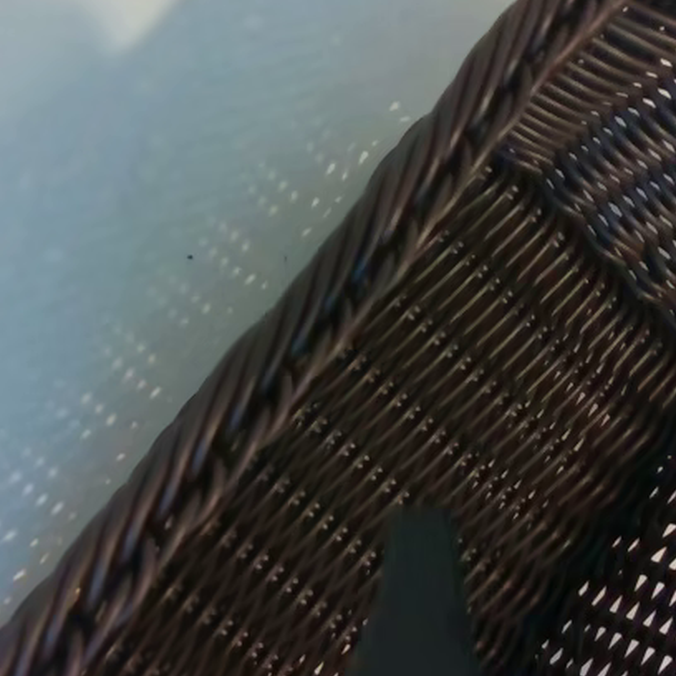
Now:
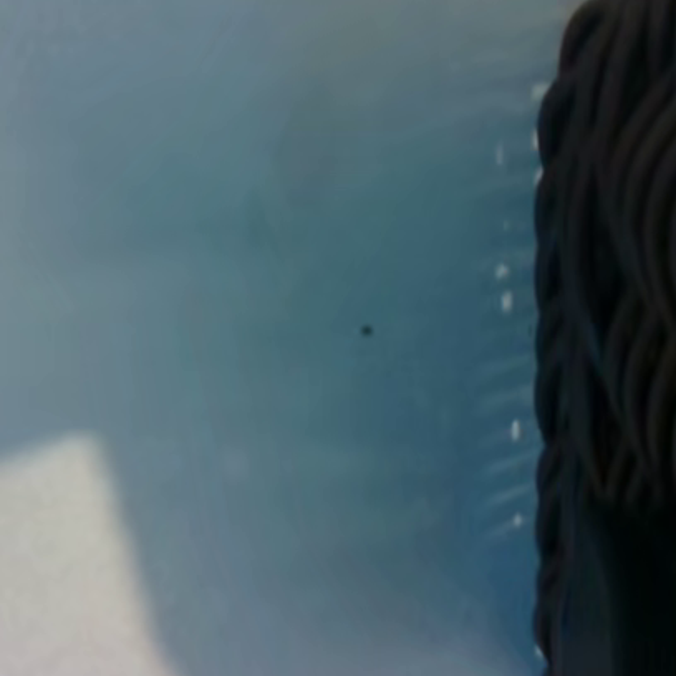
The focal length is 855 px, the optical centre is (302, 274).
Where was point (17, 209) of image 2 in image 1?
[11, 144]
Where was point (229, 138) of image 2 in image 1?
[109, 109]
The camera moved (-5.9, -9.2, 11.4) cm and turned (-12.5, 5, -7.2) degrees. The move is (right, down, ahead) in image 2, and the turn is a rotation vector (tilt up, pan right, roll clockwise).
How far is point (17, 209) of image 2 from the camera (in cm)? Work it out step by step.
In image 1: (11, 144)
Lens distortion: small
Without the rotation = (11, 144) rotated by (12.5, -5, 7.2) degrees = (-65, -110)
Shift in y = -110 - 209 = -319 px
Pixels from centre = -110 - 274 = -384 px
Depth = (focal length · move down - pixels from centre · move ahead) / shift = (855 · (-9.2) - (-384) · 11.4) / (-319) = (-7866 - (-4377.6)) / (-319) = -3488.4 / (-319) = 10.9 cm
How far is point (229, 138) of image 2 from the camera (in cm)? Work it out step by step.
In image 1: (109, 109)
Lens distortion: small
Without the rotation = (109, 109) rotated by (12.5, -5, 7.2) degrees = (48, -134)
Shift in y = -134 - 138 = -272 px
Pixels from centre = -134 - 274 = -408 px
Depth = (focal length · move down - pixels from centre · move ahead) / shift = (855 · (-9.2) - (-408) · 11.4) / (-272) = (-7866 - (-4651.2)) / (-272) = -3214.8 / (-272) = 11.8 cm
